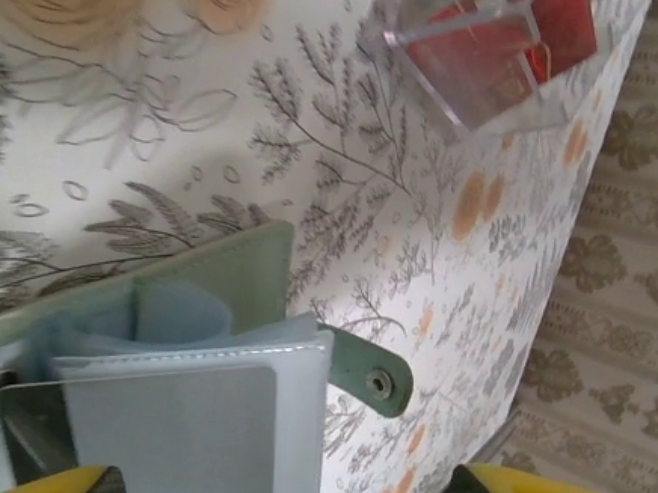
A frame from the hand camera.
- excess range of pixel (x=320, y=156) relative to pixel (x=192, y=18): 6.0 cm
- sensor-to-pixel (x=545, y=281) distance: 59.7 cm
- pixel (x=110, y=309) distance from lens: 12.9 cm
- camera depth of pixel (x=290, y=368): 11.6 cm
